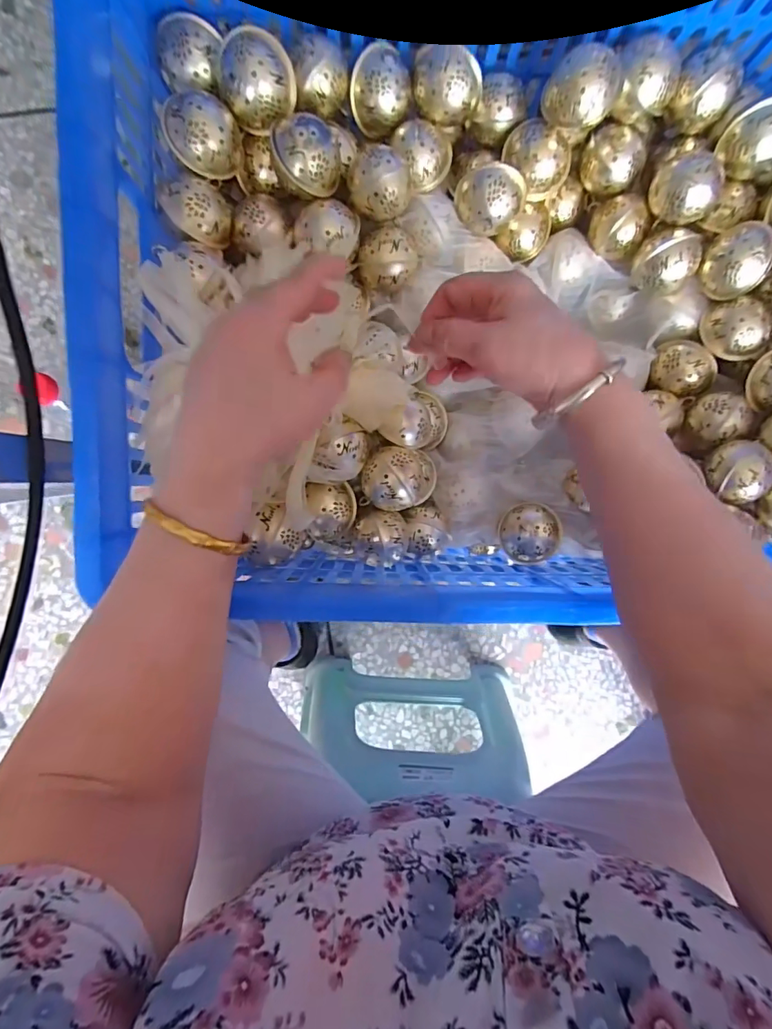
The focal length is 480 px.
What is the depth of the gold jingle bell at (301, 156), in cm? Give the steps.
Opposite edges: (306, 112), (306, 199)
Actual size: about 7.0 cm
Size in pixels = 199 - 112 = 87 px
Distance = focal length * actual size / size in pixels = 480 * 7.0 / 87 = 38.6 cm
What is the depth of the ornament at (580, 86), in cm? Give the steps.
Opposite edges: (582, 44), (582, 131)
Actual size: about 7.1 cm
Size in pixels = 131 - 44 = 87 px
Distance = focal length * actual size / size in pixels = 480 * 7.1 / 87 = 39.2 cm
